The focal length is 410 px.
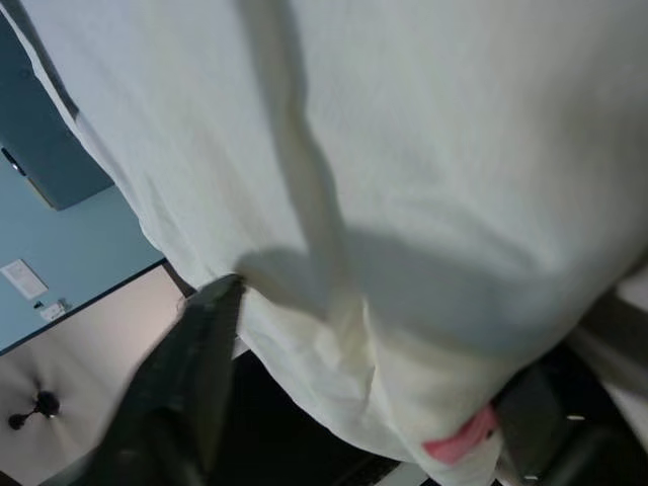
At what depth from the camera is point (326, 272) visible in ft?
0.294

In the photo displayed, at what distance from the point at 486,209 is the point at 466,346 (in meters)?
0.025

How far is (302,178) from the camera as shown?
0.252ft

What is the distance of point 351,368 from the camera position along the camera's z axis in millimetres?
117

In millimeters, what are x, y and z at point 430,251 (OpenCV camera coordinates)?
(17, 1, 68)

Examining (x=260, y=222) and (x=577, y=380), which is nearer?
(x=577, y=380)

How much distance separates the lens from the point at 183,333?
0.080 metres

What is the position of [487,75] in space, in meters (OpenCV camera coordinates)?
(0.022, -0.023, 0.056)

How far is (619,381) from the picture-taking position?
0.083 m

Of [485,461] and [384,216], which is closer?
[384,216]

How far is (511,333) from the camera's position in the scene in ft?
0.225

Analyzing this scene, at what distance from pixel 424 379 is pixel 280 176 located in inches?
1.86

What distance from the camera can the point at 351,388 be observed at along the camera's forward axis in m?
0.128

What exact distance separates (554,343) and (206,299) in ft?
0.219

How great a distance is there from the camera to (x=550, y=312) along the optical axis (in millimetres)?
65

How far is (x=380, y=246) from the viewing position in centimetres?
7.5

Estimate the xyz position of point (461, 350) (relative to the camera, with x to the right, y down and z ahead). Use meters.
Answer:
(0.023, 0.018, 0.073)

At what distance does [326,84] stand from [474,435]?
7.9 cm

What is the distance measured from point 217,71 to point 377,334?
0.059 meters

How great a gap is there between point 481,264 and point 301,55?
0.138 ft

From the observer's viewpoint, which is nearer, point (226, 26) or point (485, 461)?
point (226, 26)
